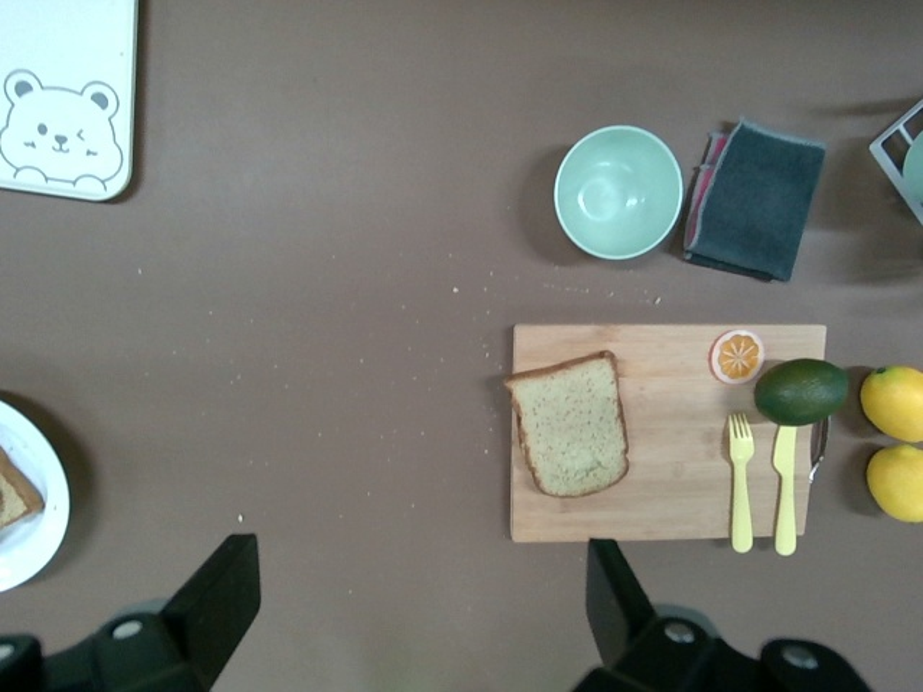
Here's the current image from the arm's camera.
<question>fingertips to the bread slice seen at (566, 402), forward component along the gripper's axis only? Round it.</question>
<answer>40 centimetres</answer>
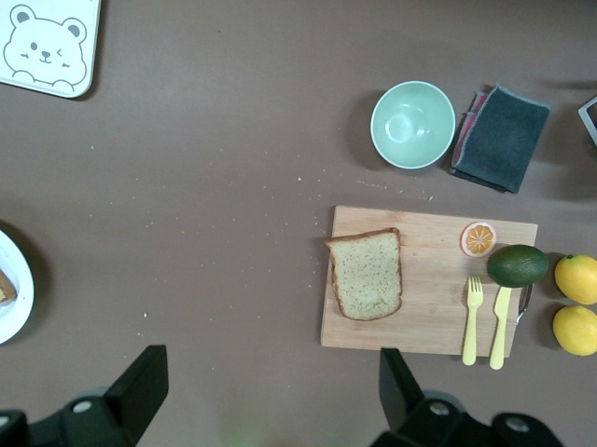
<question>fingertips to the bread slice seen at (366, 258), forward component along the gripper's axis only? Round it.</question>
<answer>39 centimetres</answer>
